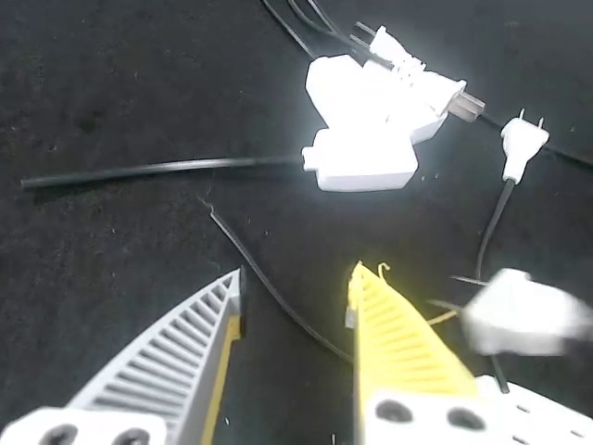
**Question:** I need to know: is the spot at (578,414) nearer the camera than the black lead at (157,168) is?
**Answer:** yes

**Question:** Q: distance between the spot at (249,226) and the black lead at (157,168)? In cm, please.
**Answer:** around 5.4 cm

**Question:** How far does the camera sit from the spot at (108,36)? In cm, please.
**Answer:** around 24.6 cm

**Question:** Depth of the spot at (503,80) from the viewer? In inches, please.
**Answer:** around 11.2 in

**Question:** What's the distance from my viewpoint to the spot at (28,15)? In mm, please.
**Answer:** around 244 mm

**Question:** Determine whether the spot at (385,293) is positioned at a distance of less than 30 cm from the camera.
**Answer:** yes

